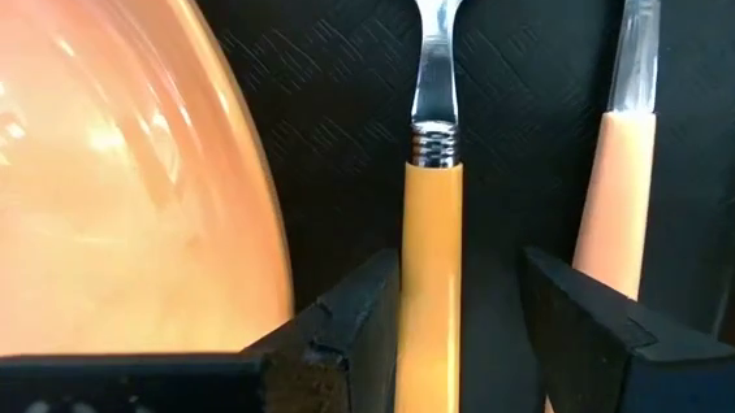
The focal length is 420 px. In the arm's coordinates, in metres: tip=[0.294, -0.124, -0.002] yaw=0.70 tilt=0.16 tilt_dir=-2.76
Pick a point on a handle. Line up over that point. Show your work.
Handle: pixel (432, 283)
Going straight down, the gripper lands at: (465, 262)
Offset right in the picture ≈ -0.007 m
Offset up in the picture ≈ -0.003 m
Picture right, in the arm's axes = (cos(yaw), sin(yaw)) = (cos(0.70), sin(0.70)) = (0.765, 0.644)
Picture up, in the arm's axes = (-sin(yaw), cos(yaw)) = (-0.644, 0.765)
Move = offset right · picture right + offset up · picture up = -0.007 · (0.765, 0.644) + (-0.003) · (-0.644, 0.765) = (-0.003, -0.007) m
New position = tip + move = (0.294, -0.124) + (-0.003, -0.007) = (0.291, -0.131) m
Distance to move = √((-0.003)² + (-0.007)²) = 0.008 m
Lined up to begin with (within 0.02 m)? 0.008 < 0.02, so yes
